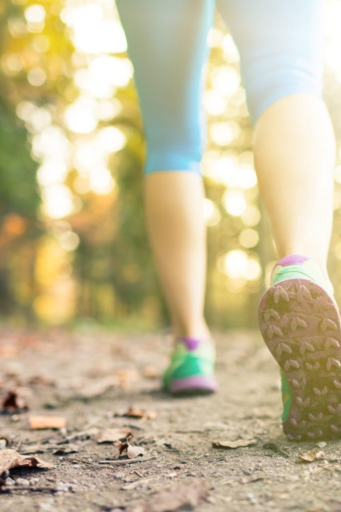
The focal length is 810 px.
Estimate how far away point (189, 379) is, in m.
1.32
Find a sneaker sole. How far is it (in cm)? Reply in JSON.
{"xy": [193, 385], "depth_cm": 132.2}
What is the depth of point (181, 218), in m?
1.31
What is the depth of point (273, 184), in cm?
98.0
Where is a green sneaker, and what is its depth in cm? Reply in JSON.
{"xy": [191, 367], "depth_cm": 132.5}
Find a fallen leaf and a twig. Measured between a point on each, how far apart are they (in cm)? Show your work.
Fallen leaf: at (234, 444), depth ≈ 98.5 cm
Twig: at (126, 461), depth ≈ 94.5 cm
Difference across the image ≈ 12.9 cm
Depth difference = 98.5 − 94.5 = 4.0 cm
Total distance = √(difference across the image² + depth difference²) = √(12.9² + 4.0²) = 13.5 cm
